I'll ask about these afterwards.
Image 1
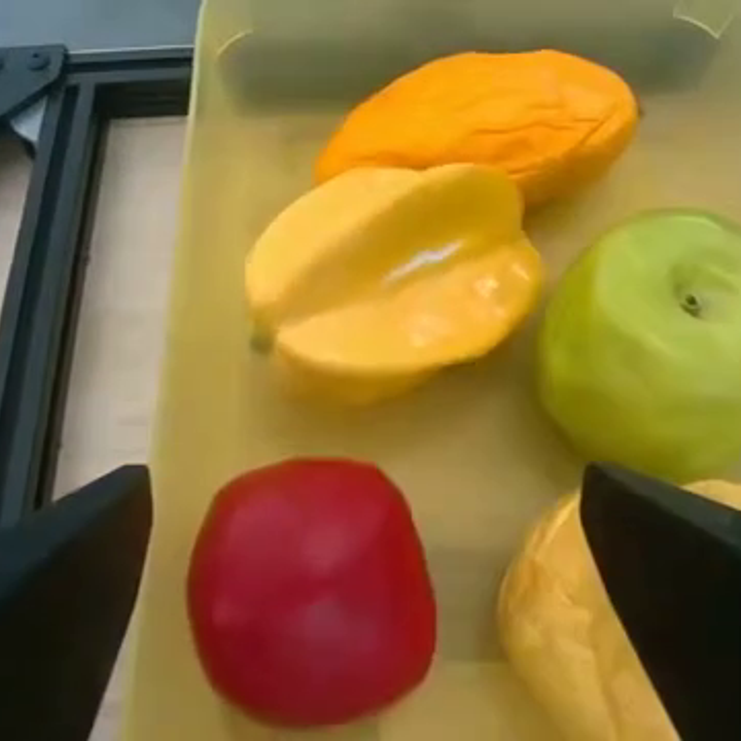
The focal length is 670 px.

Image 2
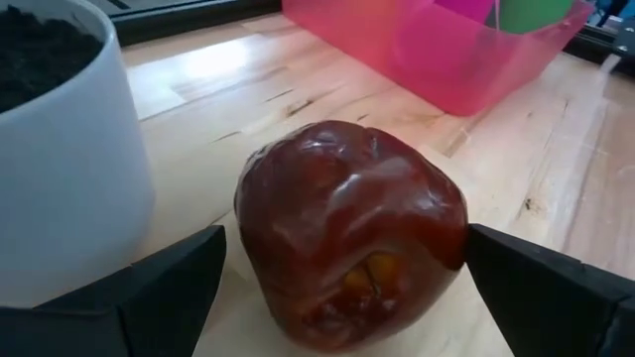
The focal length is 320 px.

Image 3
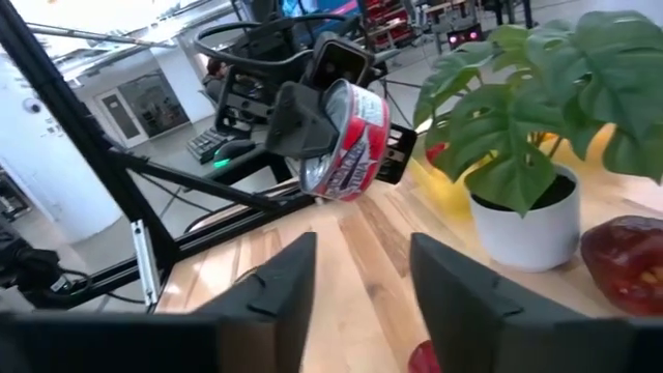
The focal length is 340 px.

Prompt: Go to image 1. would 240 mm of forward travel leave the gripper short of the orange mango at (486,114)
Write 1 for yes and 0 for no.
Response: 0

